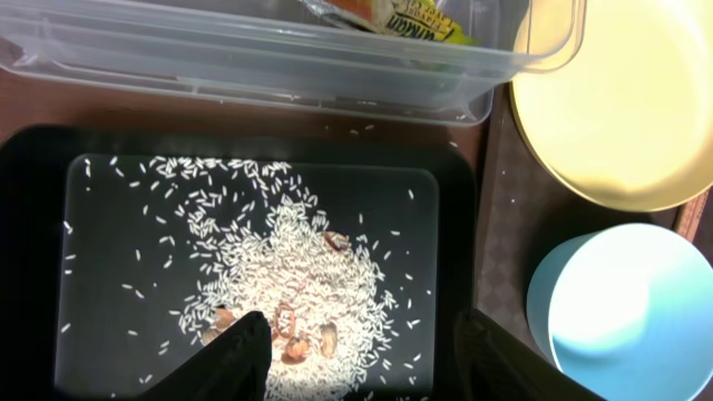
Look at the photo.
Tell me how to nudge the arm so it's aiming right at the shallow black rectangular tray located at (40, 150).
=> 0.185 m to the left; 0.007 m up.
How far is the shallow black rectangular tray in front of your fingers, counting only the gripper's forward direction?
=> 0.129 m.
